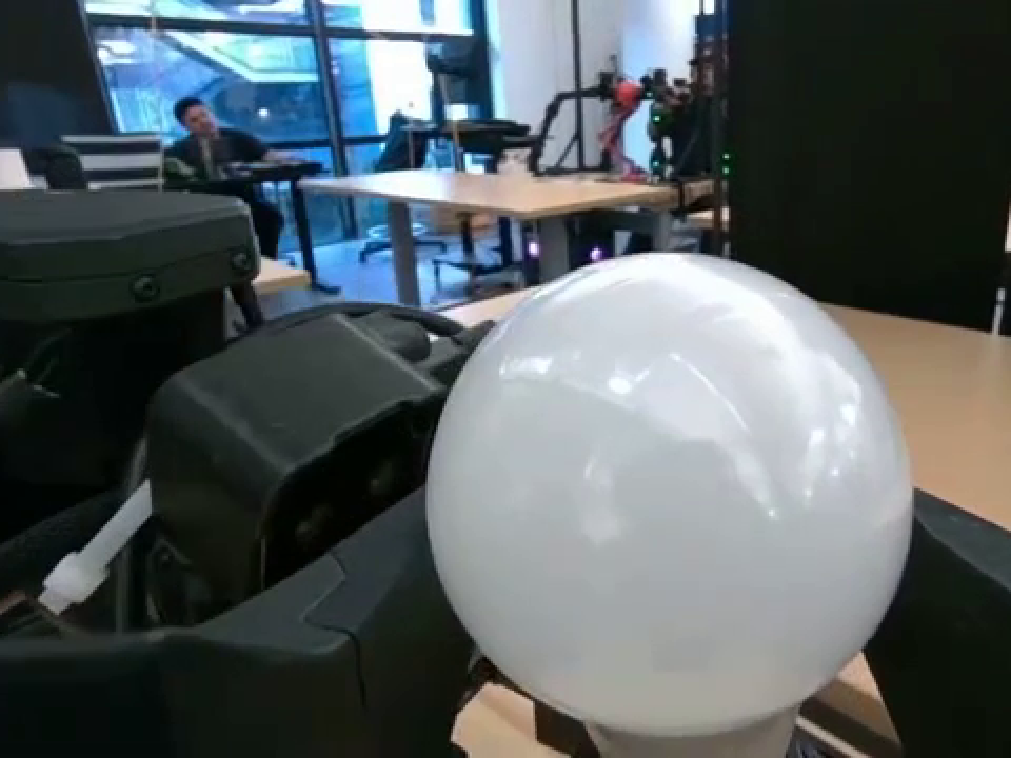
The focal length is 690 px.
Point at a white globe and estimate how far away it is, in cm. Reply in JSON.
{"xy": [668, 470], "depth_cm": 6.6}
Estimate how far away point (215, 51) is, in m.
3.731
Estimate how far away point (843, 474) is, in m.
0.069
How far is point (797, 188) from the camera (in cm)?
119.4
